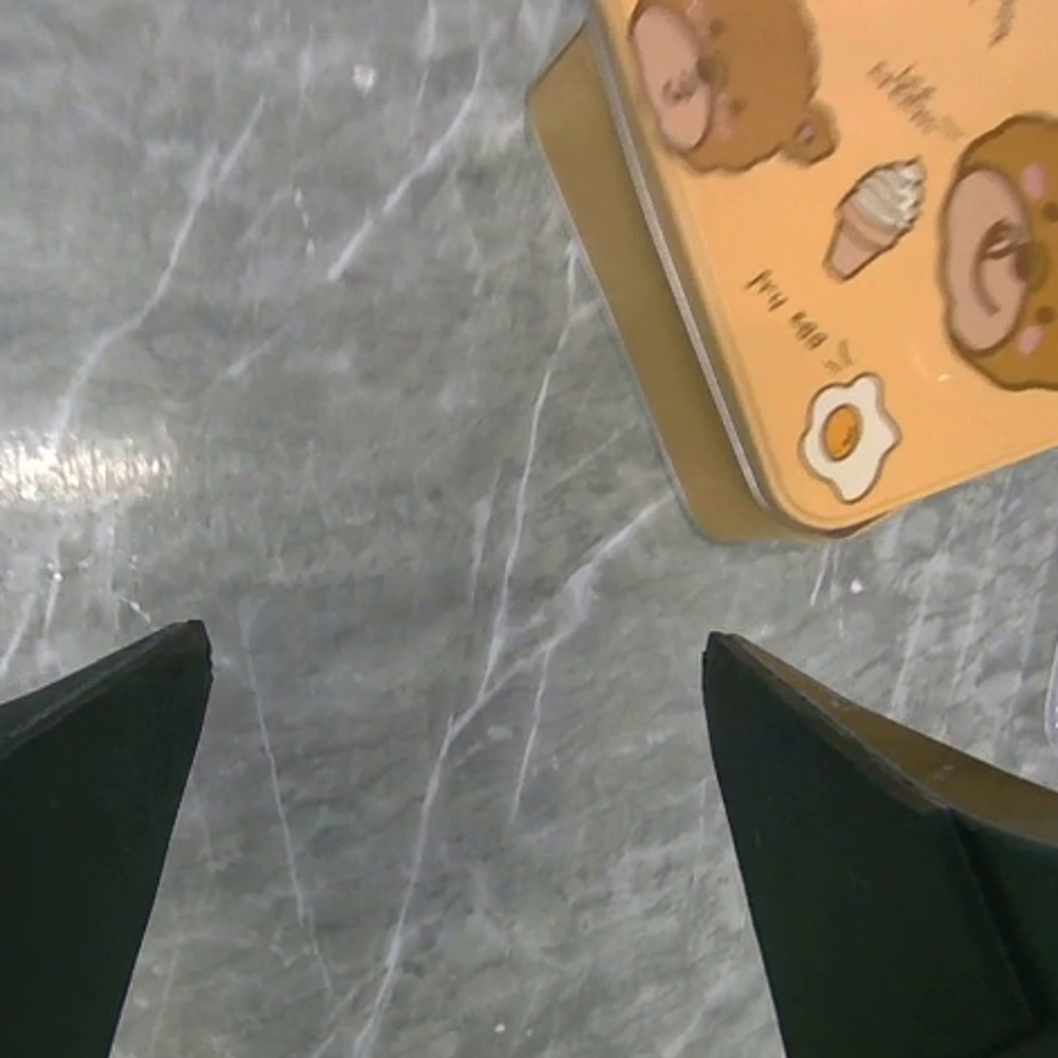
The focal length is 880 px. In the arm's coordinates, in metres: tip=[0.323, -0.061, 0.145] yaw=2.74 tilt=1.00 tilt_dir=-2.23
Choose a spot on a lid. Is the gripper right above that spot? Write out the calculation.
Lid: pixel (933, 225)
Spot straight below the gripper: (317, 629)
Gap right in the image ≈ 0.158 m
Gap up in the image ≈ 0.117 m
Image right, in the arm's axes = (cos(yaw), sin(yaw)) = (cos(2.74), sin(2.74)) = (-0.920, 0.391)
Image up, in the arm's axes = (-sin(yaw), cos(yaw)) = (-0.391, -0.920)
Move = gap right × image right + gap up × image up = 0.158 × (-0.920, 0.391) + 0.117 × (-0.391, -0.920) = (-0.191, -0.046) m
Goal = tip + move = (0.323, -0.061) + (-0.191, -0.046) = (0.132, -0.107) m
Length of the move = √((-0.191)² + (-0.046)²) = 0.196 m
Lined up (within 0.02 m)? 0.196 ≥ 0.02, so no
